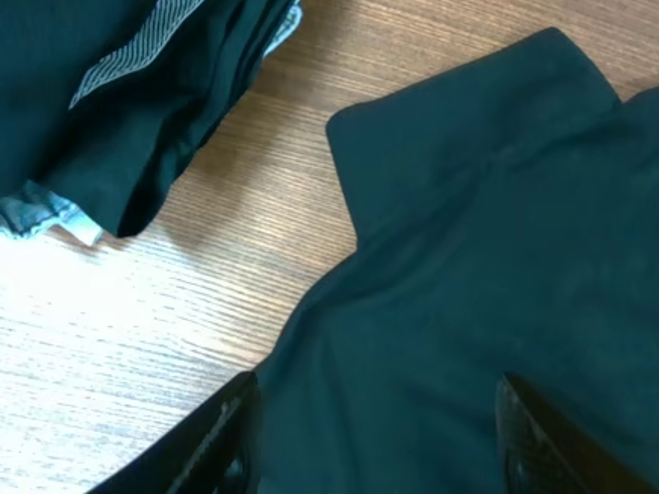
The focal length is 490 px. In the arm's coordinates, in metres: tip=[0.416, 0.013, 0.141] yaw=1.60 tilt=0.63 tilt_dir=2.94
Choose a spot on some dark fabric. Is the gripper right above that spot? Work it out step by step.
Dark fabric: at (12, 15)
Where the gripper would land: (330, 335)
Error right in the picture ≈ -0.102 m
Error up in the picture ≈ 0.099 m
Picture right, in the arm's axes = (cos(yaw), sin(yaw)) = (cos(1.60), sin(1.60)) = (-0.029, 1.000)
Picture up, in the arm's axes = (-sin(yaw), cos(yaw)) = (-1.000, -0.029)
Move = error right * picture right + error up * picture up = -0.102 * (-0.029, 1.000) + 0.099 * (-1.000, -0.029) = (-0.096, -0.105) m
New position = tip + move = (0.416, 0.013) + (-0.096, -0.105) = (0.320, -0.092) m
Length of the move = sqrt((-0.096)^2 + (-0.105)^2) = 0.142 m
Lined up (within 0.02 m)? 0.142 >= 0.02, so no
